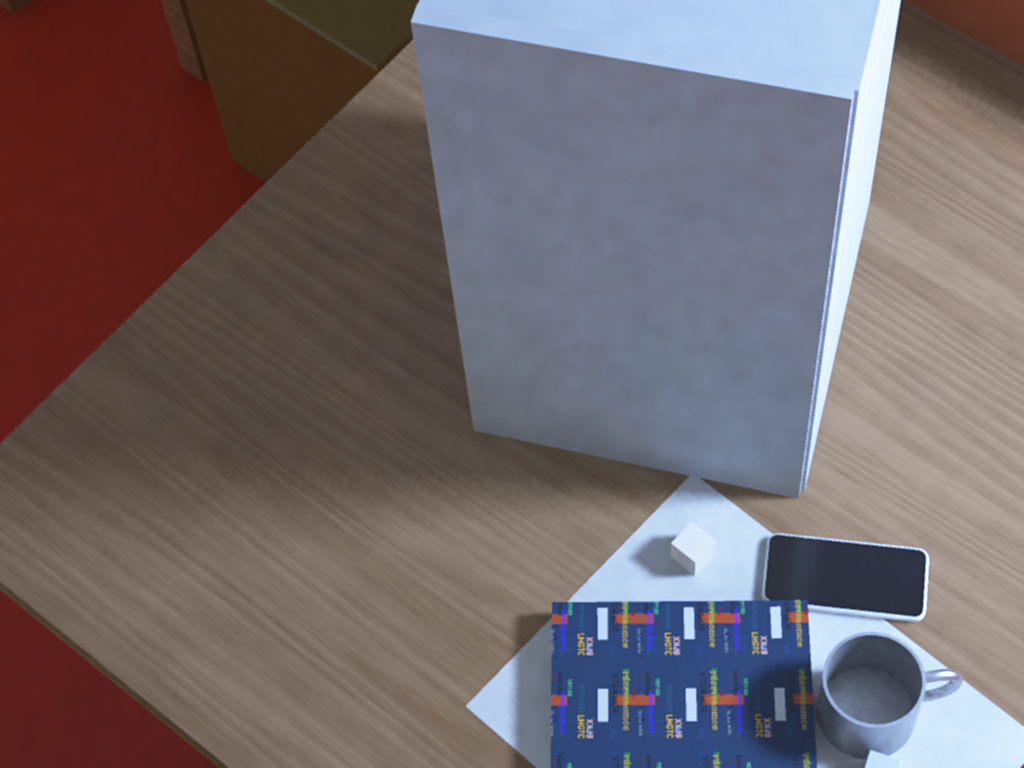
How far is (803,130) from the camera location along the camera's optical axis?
4.860 ft

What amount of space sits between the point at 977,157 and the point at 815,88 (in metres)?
0.746

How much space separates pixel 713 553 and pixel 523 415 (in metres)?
0.216

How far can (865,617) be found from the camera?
190.0cm

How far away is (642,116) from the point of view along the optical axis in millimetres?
1517

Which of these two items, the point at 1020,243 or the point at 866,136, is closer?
the point at 866,136

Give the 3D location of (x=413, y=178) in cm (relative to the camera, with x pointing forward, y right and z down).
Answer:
(216.8, -10.1, -21.0)

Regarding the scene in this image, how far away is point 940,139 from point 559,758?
76.9 cm

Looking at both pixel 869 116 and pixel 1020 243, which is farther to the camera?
pixel 1020 243

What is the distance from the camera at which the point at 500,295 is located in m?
1.787

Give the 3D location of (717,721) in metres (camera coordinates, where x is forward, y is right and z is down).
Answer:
(1.834, 0.178, 0.292)

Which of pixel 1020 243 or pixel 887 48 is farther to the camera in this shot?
pixel 1020 243

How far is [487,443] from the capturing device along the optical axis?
79.17 inches

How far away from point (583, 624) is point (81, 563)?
0.475 m

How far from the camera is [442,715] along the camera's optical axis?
1.878 metres

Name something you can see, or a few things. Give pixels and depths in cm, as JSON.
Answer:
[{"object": "mug", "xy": [875, 693], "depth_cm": 186.0}]

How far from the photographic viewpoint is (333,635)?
1.922 metres

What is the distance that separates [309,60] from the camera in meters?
2.722
